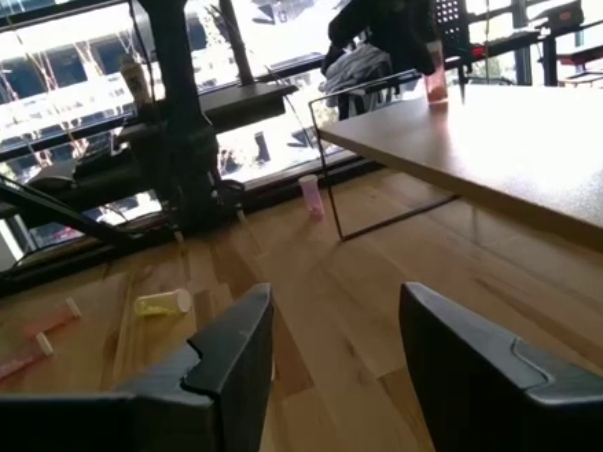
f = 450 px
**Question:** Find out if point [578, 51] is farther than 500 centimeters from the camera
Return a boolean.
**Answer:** False

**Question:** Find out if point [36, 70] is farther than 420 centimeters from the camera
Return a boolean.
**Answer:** False

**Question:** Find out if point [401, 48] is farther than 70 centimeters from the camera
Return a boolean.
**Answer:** False

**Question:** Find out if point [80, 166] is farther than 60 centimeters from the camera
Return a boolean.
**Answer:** True

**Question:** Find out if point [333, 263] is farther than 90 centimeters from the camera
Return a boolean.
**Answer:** False

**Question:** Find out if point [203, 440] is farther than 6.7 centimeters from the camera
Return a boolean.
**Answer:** False

